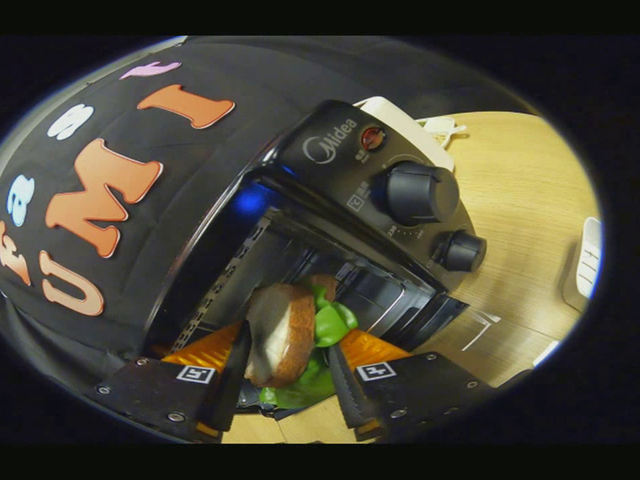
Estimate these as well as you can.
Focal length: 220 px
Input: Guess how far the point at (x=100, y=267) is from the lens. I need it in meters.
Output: About 0.379 m
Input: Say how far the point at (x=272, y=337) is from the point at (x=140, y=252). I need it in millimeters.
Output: About 564 mm
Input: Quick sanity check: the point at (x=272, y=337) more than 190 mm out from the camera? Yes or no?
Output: No
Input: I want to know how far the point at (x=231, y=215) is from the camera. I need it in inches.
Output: About 3.6 in
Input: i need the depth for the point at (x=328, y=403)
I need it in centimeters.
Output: About 16.2 cm
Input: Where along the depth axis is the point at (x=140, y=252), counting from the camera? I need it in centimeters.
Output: About 44.1 cm
